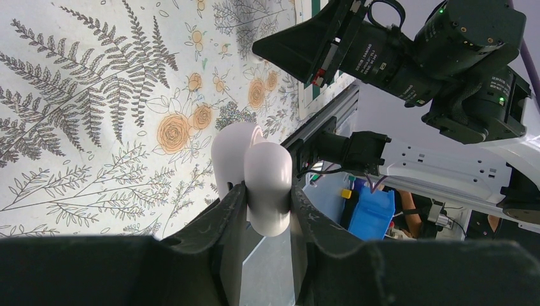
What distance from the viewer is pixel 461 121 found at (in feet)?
0.905

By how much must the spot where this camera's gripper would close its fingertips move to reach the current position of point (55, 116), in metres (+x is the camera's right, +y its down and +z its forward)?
(-0.146, -0.045, 0.036)

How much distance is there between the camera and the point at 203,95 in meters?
0.298

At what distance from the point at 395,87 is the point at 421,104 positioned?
0.121ft

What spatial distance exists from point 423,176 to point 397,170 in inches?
1.80

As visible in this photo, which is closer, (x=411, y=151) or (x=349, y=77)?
(x=411, y=151)

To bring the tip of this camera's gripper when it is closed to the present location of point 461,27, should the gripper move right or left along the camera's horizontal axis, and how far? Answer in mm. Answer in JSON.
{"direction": "right", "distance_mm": 148}

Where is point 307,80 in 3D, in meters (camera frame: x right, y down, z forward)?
(0.041, -0.085, 0.311)

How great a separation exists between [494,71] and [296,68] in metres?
0.186

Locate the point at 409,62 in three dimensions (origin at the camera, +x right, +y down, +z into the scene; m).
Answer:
(0.140, -0.094, 0.274)

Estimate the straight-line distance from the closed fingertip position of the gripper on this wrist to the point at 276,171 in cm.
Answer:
2.6

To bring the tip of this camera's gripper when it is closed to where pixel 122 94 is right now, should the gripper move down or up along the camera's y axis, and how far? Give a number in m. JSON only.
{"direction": "up", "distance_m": 0.068}

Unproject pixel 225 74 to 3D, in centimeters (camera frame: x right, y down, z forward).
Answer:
(-5.3, -9.5, 32.0)

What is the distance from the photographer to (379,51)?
0.278m

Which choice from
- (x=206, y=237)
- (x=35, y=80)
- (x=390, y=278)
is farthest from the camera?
(x=35, y=80)

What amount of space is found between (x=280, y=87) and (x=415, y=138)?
22.29 inches

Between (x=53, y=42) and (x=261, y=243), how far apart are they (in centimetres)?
41.9

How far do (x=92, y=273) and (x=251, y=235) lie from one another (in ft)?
1.468

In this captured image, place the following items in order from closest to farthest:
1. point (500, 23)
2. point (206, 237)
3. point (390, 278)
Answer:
point (390, 278), point (206, 237), point (500, 23)

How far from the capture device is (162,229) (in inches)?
11.52

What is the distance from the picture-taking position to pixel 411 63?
0.274m

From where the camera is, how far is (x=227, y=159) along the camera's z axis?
14.8 centimetres

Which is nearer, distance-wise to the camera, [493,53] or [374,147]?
[493,53]

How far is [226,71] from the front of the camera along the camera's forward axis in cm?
32.0

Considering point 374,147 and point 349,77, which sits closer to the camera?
point 374,147

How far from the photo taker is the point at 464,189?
1.514ft

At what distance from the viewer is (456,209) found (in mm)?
1011
